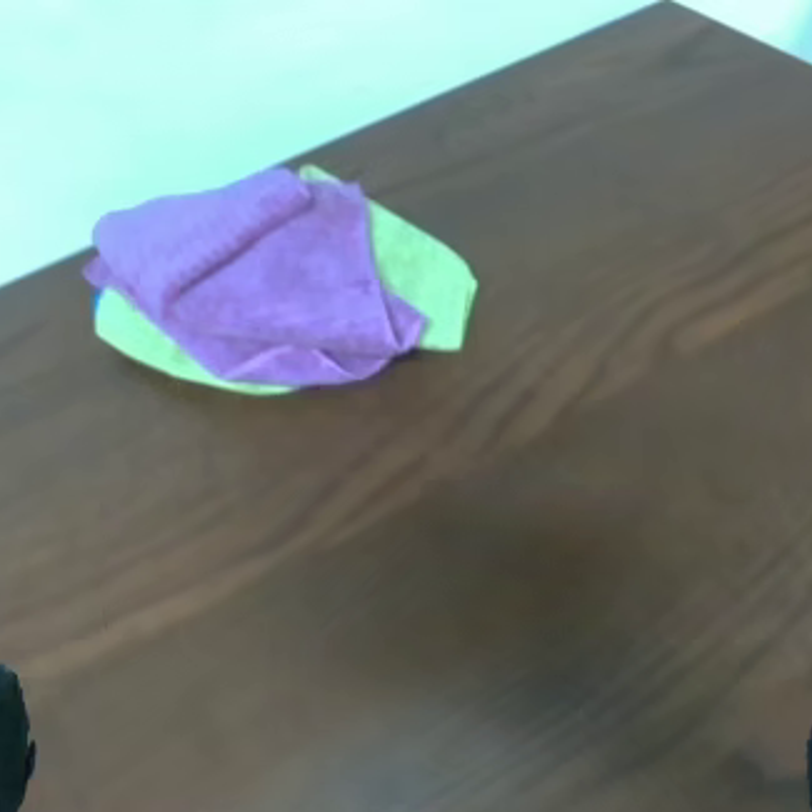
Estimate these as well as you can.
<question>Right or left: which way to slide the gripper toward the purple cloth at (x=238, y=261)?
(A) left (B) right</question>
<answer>A</answer>
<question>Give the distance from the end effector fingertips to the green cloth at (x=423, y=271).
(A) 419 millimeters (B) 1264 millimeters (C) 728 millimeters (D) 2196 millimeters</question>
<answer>A</answer>
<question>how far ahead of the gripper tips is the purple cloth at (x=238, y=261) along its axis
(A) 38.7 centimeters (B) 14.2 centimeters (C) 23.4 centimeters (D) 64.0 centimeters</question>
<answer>A</answer>
